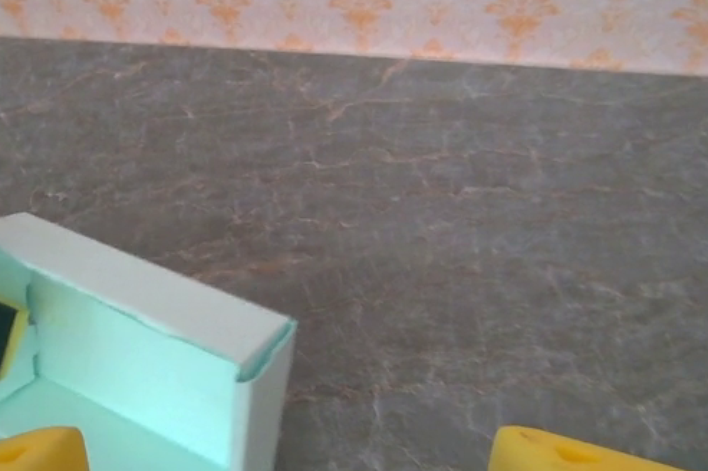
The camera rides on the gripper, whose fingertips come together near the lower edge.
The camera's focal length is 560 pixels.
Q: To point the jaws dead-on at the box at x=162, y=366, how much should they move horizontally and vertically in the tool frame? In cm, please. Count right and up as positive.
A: -5.7, -9.4
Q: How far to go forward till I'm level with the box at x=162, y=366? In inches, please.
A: 5.5
